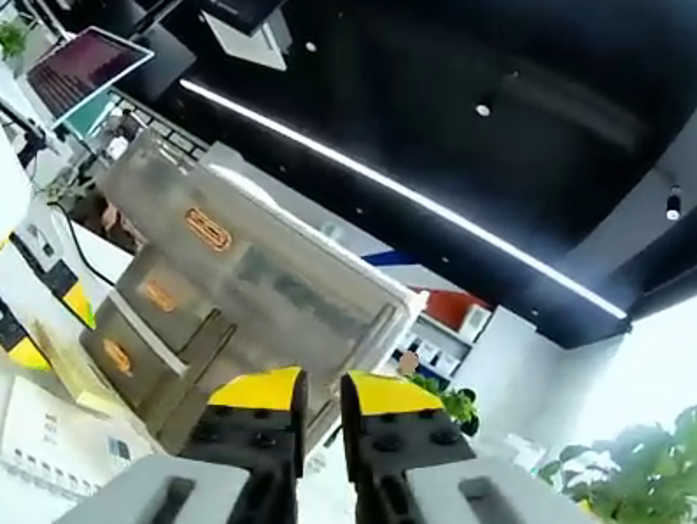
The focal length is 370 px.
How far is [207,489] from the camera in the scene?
5.2 cm

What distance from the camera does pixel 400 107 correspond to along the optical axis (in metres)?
3.02

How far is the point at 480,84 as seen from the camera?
89.53 inches

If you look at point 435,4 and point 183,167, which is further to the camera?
point 435,4

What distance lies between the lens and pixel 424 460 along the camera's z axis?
0.223 feet

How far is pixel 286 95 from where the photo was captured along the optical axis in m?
3.85

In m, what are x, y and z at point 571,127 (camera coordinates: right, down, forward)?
(1.532, -0.848, 2.052)

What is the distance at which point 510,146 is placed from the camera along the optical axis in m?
2.60

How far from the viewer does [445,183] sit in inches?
141.13

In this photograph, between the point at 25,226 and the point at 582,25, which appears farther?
the point at 582,25

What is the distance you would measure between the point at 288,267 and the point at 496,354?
5076 mm

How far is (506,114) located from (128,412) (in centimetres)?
274.4

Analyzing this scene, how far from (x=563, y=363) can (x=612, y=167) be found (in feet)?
10.34

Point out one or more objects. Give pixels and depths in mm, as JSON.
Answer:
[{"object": "laptop", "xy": [91, 69], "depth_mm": 524}, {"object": "organizer", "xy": [216, 297], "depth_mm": 186}, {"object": "notebook", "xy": [58, 437], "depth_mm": 154}]

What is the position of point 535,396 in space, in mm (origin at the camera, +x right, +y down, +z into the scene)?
(2480, 1849, 4260)

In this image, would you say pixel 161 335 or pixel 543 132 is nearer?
pixel 161 335

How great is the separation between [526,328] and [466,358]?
3.107ft

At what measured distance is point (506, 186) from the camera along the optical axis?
3.04 meters
